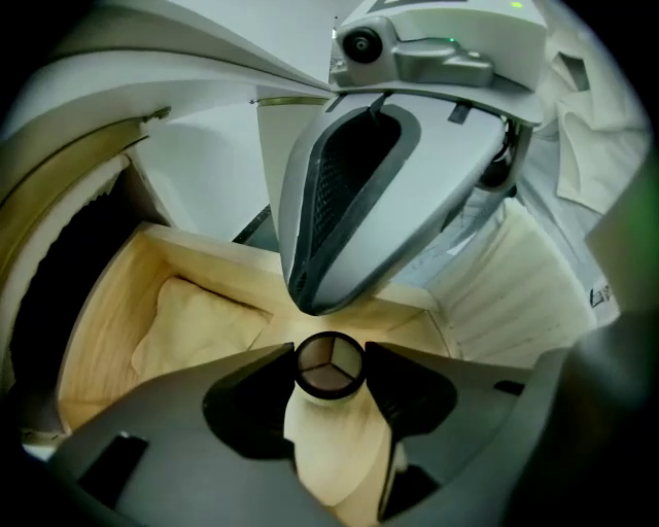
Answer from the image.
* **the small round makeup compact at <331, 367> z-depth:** 6.7 cm.
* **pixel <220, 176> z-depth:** 55.5 cm.
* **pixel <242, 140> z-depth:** 55.0 cm.
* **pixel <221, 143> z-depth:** 47.9 cm.
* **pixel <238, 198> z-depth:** 69.4 cm.
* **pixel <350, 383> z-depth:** 6.2 cm.
